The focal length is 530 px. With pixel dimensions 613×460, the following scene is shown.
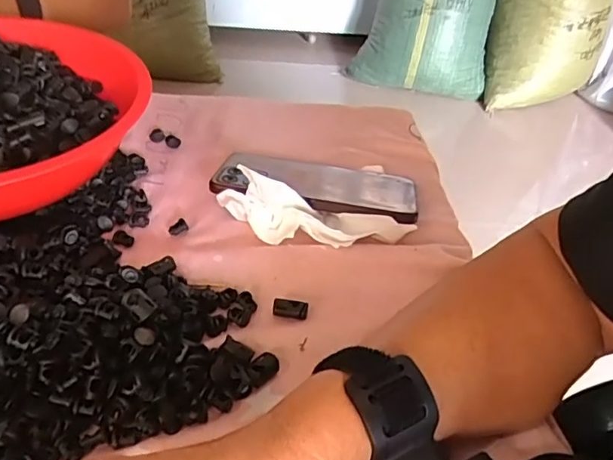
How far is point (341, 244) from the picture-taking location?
14.76 inches

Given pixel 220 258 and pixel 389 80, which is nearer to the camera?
pixel 220 258

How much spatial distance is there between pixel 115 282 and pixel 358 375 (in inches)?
6.49

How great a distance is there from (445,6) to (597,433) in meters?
1.429

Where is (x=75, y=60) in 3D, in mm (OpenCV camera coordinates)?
(-201, -148, 457)

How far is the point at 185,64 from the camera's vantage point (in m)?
1.620

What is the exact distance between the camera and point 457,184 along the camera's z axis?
5.754 feet

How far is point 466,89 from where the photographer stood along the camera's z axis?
5.497 feet

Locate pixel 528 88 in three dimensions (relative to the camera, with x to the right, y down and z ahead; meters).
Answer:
(0.691, -0.439, 1.620)

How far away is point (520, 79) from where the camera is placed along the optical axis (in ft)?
5.218

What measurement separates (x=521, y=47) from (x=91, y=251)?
1.519 metres

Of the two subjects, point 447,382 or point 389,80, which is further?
point 389,80

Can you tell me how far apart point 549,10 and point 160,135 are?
143.4cm

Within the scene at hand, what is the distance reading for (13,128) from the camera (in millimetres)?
343

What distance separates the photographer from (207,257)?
0.366m

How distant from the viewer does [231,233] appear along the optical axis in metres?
0.397

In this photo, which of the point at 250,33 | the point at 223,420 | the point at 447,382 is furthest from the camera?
the point at 250,33

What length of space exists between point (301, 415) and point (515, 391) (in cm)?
12.1

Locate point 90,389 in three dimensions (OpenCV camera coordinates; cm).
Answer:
(-11.1, 8.2, 27.5)

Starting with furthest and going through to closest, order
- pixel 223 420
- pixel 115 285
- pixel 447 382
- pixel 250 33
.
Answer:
pixel 250 33 > pixel 115 285 > pixel 223 420 > pixel 447 382

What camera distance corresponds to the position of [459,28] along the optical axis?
1531mm

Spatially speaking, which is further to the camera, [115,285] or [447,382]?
[115,285]

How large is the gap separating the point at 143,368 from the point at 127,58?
26.7 cm
